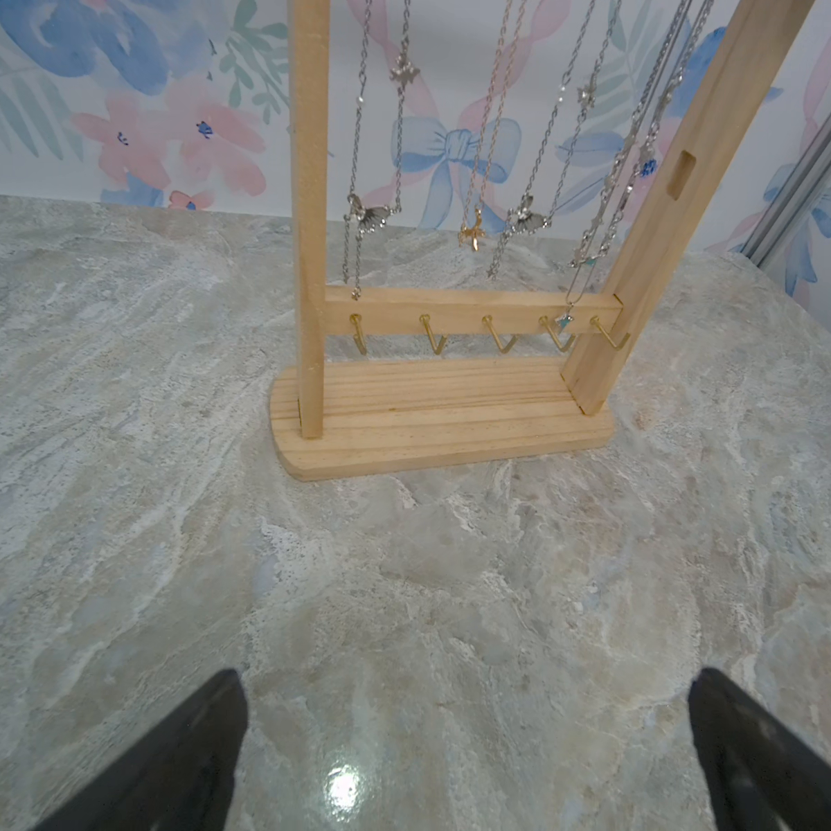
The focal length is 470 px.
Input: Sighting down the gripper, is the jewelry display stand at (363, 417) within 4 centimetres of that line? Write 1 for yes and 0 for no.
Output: 0
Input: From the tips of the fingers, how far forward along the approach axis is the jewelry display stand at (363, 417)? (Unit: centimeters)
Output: 21.5
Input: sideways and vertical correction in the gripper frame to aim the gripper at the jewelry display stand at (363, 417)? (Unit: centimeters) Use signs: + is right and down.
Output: [-7.2, 4.8]
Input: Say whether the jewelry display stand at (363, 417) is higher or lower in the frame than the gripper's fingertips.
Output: higher
